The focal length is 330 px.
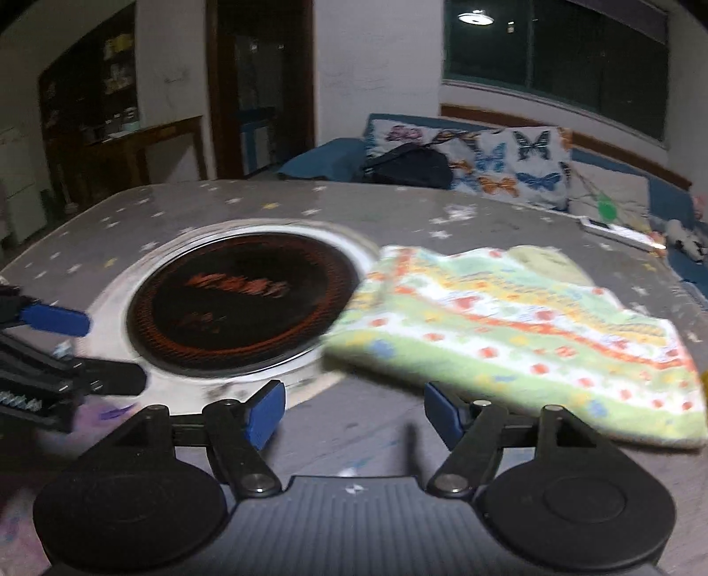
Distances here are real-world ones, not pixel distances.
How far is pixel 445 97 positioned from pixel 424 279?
2.197 m

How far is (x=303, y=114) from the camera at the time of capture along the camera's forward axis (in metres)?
1.873

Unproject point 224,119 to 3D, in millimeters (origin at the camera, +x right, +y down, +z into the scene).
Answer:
(-1021, -1430, 2058)

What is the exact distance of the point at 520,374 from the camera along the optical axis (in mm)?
176

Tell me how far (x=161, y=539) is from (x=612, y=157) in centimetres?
248.6

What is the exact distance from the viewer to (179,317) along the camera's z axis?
10.06 inches

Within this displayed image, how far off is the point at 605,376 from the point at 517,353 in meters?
0.075

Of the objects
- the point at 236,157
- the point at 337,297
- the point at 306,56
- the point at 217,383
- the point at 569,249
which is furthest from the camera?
the point at 236,157

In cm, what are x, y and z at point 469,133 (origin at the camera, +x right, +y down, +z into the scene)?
(58.0, -90.7, 147.2)

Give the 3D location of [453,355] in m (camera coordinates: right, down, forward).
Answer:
(0.056, 0.028, 0.185)

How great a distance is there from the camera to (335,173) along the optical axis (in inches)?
49.56

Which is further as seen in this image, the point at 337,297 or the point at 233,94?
the point at 233,94

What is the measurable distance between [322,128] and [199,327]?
200.8 cm

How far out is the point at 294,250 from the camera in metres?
0.353

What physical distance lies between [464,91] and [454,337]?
7.535 ft

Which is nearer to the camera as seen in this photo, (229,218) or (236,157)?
(229,218)

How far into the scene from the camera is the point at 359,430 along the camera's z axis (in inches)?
7.26

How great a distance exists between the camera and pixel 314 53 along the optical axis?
1573 mm

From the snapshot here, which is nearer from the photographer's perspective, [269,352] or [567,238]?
[269,352]

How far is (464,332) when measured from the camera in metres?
0.202

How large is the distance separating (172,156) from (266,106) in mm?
1892

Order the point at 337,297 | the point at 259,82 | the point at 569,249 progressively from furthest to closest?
1. the point at 259,82
2. the point at 569,249
3. the point at 337,297

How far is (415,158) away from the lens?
4.624ft
